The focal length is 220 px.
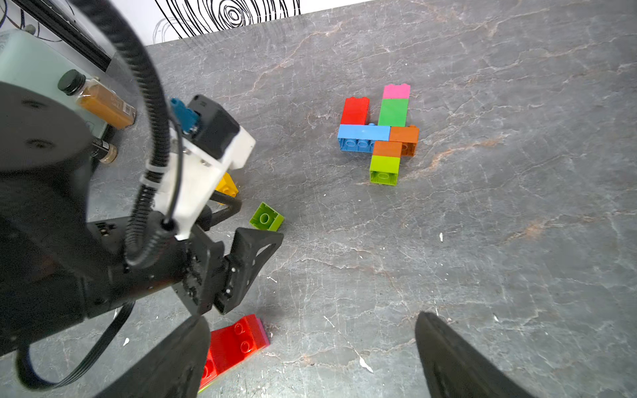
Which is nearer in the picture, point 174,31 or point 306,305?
point 306,305

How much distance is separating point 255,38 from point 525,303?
1.831ft

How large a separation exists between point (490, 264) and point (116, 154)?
64.3 centimetres

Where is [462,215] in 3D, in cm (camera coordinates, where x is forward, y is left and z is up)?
(24.9, -16.8, -1.8)

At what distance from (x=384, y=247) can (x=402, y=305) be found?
0.059m

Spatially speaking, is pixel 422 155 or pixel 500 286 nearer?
pixel 500 286

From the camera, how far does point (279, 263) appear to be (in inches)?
11.40

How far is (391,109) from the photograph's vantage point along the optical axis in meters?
0.279

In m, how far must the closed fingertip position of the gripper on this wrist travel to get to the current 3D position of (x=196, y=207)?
0.120

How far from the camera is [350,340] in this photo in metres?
0.241

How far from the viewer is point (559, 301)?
0.672ft

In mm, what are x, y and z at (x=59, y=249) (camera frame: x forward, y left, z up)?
(101, 114, -22)

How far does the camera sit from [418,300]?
23.5cm

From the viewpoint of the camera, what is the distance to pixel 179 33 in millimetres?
524

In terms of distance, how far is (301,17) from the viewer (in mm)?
431

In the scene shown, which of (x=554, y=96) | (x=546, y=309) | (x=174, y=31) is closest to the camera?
(x=546, y=309)

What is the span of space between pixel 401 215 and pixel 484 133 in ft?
0.454

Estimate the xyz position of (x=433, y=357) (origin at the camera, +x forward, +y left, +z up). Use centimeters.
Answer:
(8.3, -4.5, -5.5)

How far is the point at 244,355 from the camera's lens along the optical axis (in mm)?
213

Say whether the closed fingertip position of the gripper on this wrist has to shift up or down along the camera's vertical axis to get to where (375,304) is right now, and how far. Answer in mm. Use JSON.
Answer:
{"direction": "down", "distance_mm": 59}

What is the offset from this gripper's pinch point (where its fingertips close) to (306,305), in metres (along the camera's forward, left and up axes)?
(0.170, 0.008, -0.069)

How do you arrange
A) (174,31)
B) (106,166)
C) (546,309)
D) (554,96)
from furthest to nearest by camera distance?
(174,31), (106,166), (554,96), (546,309)

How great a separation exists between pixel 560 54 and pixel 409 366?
38.7 centimetres

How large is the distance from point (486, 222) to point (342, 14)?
15.47 inches

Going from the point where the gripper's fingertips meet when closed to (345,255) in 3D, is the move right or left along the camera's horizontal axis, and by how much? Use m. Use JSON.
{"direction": "right", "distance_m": 0.040}

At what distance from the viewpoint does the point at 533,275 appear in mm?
216

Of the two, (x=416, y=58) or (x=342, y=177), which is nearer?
(x=342, y=177)
